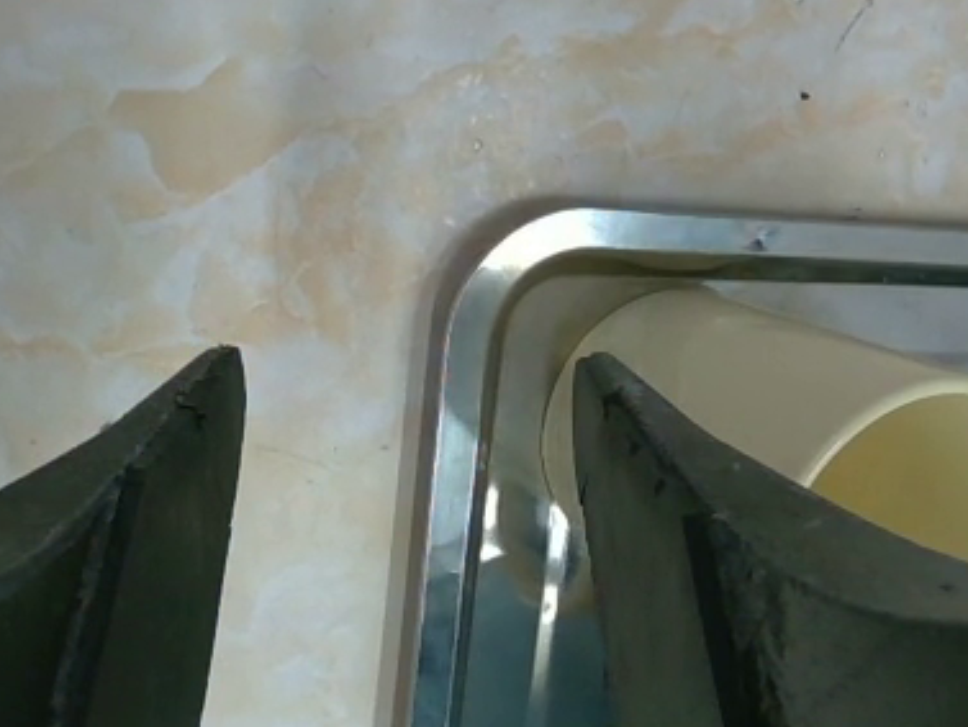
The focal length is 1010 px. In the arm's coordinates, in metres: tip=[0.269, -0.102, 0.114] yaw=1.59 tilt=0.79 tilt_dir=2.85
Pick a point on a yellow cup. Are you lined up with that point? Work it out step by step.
Yellow cup: pixel (930, 453)
Going straight down, the gripper lands at: (289, 280)
Offset right in the image ~ 0.134 m
Offset up in the image ~ -0.037 m
Image right, in the arm's axes = (cos(yaw), sin(yaw)) = (cos(1.59), sin(1.59)) = (-0.019, 1.000)
Image up, in the arm's axes = (-sin(yaw), cos(yaw)) = (-1.000, -0.019)
Move = offset right * image right + offset up * image up = 0.134 * (-0.019, 1.000) + (-0.037) * (-1.000, -0.019) = (0.034, 0.135) m
New position = tip + move = (0.269, -0.102) + (0.034, 0.135) = (0.303, 0.033) m
Distance to move = sqrt(0.034**2 + 0.135**2) = 0.139 m
Lined up (within 0.02 m)? 0.139 >= 0.02, so no
